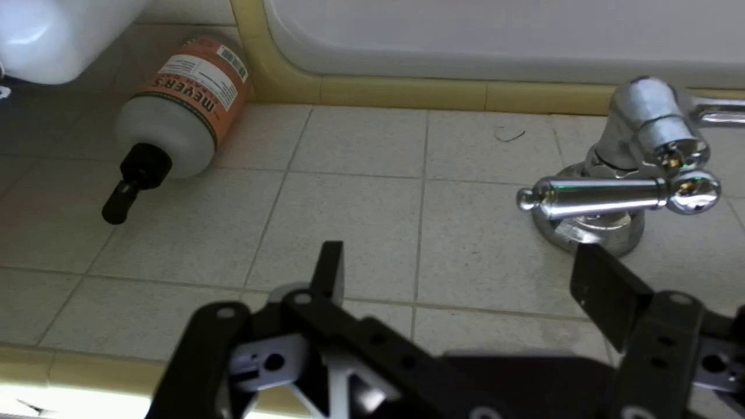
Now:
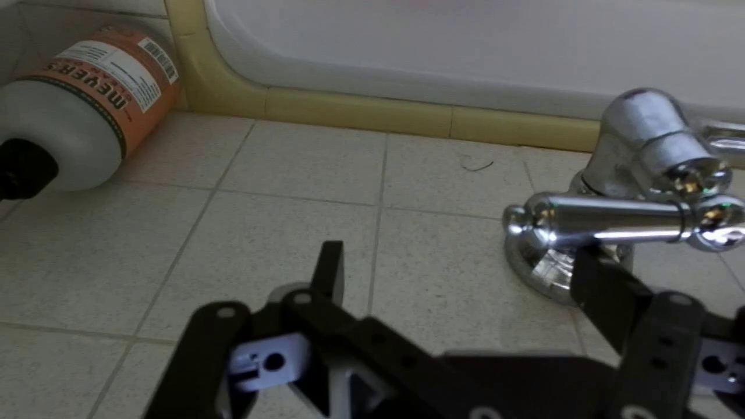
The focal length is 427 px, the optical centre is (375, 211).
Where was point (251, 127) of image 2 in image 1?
[310, 112]
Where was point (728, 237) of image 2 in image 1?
[697, 203]
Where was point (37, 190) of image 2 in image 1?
[160, 181]
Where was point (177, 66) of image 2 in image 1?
[246, 66]
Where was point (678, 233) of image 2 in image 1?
[656, 202]
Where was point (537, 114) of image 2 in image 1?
[568, 83]
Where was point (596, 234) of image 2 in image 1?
[590, 207]
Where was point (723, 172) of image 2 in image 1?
[699, 153]
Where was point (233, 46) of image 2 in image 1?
[290, 42]
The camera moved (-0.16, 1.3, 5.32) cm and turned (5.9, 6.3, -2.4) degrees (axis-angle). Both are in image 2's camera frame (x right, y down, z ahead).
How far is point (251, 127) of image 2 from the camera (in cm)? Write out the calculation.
Match in image 1: (310, 112)
Lens distortion: small
Corrected for the turn = (310, 112) rotated by (-5.9, -6.3, 2.4) degrees = (266, 152)
Shift in y = 152 - 127 = 25 px
Pixels from centre = 152 - 211 = -59 px
Depth = (focal length * move down - pixels from centre * move ahead) / shift = (427 * 1.3 - (-59) * 5.32) / 25 = (555.1 - (-313.88)) / 25 = 868.98 / 25 = 34.8 cm
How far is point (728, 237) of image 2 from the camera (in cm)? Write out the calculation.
Match in image 1: (697, 203)
Lens distortion: small
Corrected for the turn = (697, 203) rotated by (-5.9, -6.3, 2.4) degrees = (629, 258)
Shift in x = 629 - 728 = -99 px
Pixels from centre = 629 - 375 = 254 px
Depth = (focal length * move right - pixels from centre * move ahead) / shift = (427 * (-0.16) - 254 * 5.32) / (-99) = (-68.32 - 1351.28) / (-99) = -1419.6 / (-99) = 14.3 cm
